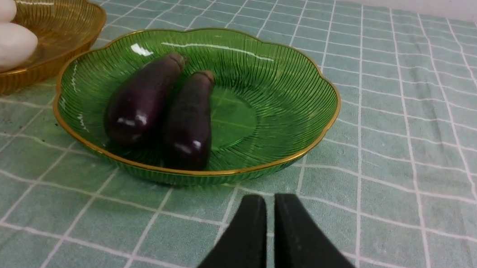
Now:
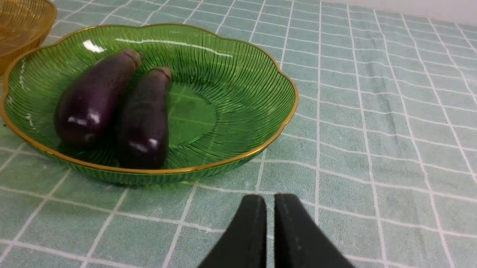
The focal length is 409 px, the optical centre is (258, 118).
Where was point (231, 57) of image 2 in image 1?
[272, 61]
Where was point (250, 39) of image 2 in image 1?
[291, 44]
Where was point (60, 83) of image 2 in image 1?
[108, 85]
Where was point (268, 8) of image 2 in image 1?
[309, 12]
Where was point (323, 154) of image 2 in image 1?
[365, 160]
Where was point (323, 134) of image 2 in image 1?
[365, 140]
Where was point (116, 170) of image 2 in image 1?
[162, 170]
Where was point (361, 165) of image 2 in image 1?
[405, 173]
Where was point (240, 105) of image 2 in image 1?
[280, 109]
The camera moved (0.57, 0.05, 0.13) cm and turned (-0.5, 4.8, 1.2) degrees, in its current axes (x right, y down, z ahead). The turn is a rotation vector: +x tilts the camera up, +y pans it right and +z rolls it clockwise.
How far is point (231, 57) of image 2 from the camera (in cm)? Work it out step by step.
In image 1: (272, 61)
Lens distortion: small
Corrected for the turn = (272, 61) rotated by (0.5, -4.8, -1.2) degrees = (236, 57)
Disparity in x = 236 - 231 = 5 px, too small to triangulate
Depth by eye ≈ 44.7 cm
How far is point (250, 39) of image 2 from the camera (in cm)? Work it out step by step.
In image 1: (291, 44)
Lens distortion: small
Corrected for the turn = (291, 44) rotated by (0.5, -4.8, -1.2) degrees = (255, 40)
Disparity in x = 255 - 250 = 5 px, too small to triangulate
Depth by eye ≈ 56.1 cm
